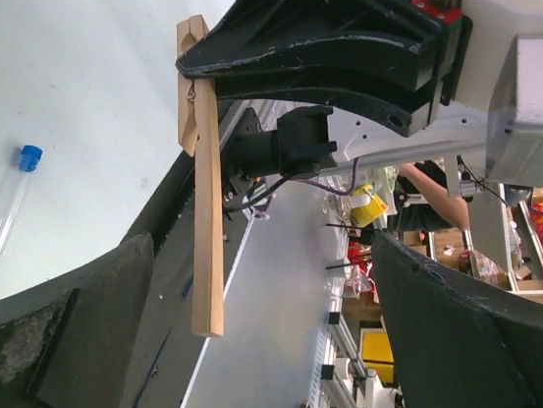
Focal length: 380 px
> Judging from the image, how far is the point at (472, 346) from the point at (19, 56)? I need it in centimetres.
about 33.6 cm
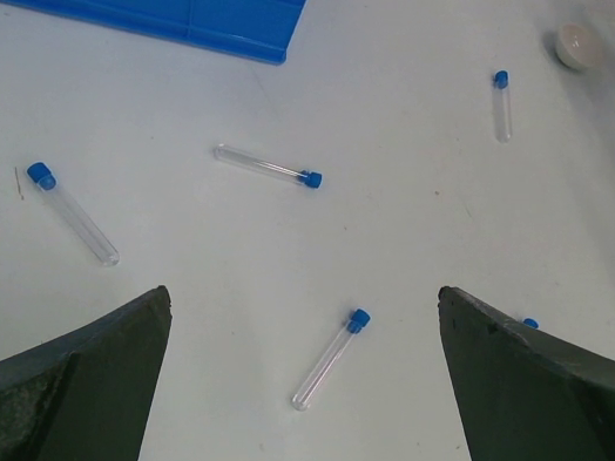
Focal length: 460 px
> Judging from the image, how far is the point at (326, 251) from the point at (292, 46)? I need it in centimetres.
about 20.3 cm
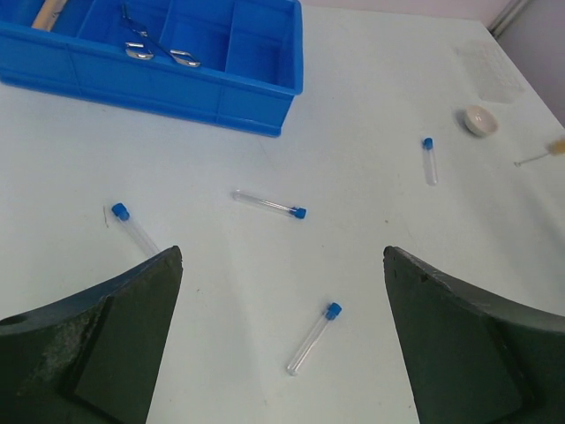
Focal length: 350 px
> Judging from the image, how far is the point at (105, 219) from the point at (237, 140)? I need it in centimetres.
about 18.6 cm
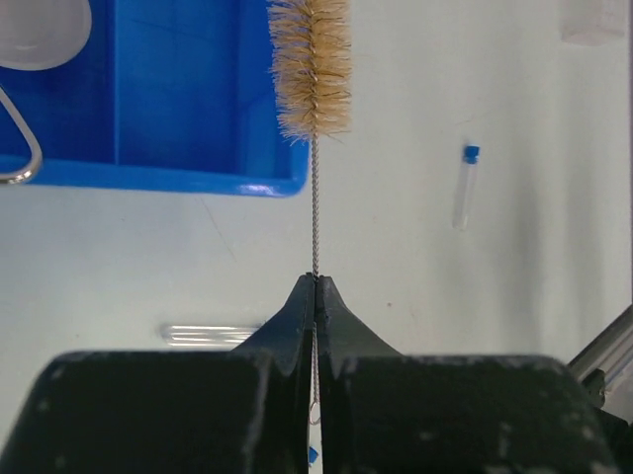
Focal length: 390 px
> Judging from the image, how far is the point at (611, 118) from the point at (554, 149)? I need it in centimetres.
about 15.7 cm
